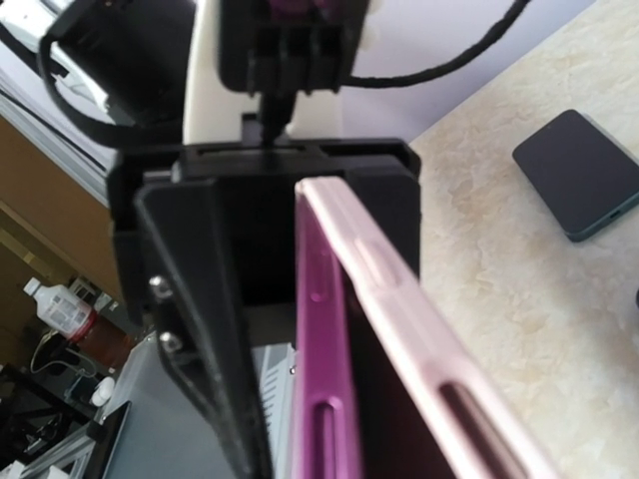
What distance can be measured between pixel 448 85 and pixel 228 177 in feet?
1.88

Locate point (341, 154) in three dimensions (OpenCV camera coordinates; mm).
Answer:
(9, -27, 162)

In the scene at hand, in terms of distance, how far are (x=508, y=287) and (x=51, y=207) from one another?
1.53m

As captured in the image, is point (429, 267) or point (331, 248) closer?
point (331, 248)

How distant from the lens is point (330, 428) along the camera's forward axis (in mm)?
62

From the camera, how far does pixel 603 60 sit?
44.9 centimetres

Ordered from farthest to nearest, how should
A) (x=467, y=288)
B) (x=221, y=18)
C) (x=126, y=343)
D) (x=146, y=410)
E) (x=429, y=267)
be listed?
(x=126, y=343) → (x=146, y=410) → (x=429, y=267) → (x=467, y=288) → (x=221, y=18)

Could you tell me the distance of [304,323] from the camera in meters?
0.08

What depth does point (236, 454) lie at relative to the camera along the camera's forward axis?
3.94 inches

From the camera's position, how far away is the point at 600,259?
0.30 metres

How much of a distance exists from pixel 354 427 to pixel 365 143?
116 mm

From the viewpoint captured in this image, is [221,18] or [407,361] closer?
[407,361]

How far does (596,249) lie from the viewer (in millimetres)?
312

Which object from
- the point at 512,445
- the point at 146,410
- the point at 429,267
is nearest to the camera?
the point at 512,445

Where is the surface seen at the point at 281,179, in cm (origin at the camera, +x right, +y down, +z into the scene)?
(-0.9, -1.6, 13.5)

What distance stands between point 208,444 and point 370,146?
431 millimetres

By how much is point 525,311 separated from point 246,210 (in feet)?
0.84

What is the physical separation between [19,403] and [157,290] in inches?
157.97

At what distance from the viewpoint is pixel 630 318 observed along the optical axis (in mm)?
260

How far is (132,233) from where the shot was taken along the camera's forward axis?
0.484ft

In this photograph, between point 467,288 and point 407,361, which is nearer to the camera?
point 407,361

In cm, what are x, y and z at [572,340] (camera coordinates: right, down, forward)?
(15.4, 6.0, 28.1)

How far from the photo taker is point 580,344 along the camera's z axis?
27.5 cm
